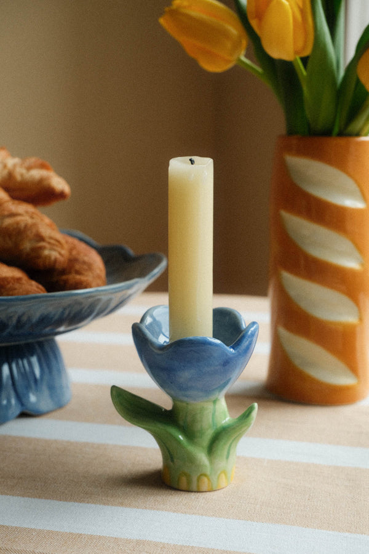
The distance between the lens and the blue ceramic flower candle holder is 50 cm.
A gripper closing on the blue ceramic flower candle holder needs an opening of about 8 cm.
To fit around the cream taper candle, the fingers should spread 2 cm.
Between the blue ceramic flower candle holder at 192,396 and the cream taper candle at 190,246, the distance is 8 cm.
